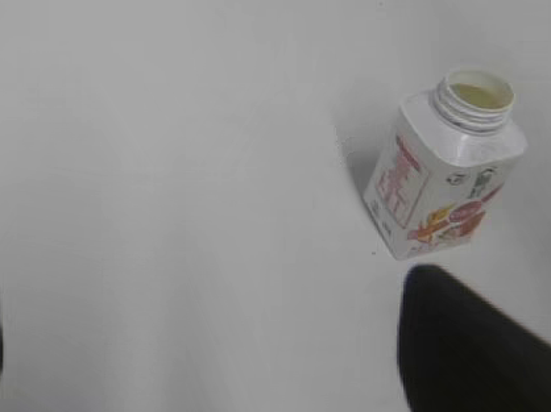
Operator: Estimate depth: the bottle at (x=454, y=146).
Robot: approximately 33.4 centimetres
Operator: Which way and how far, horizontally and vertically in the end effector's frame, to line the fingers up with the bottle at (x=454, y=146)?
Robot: 13.2 centimetres to the right and 5.3 centimetres down
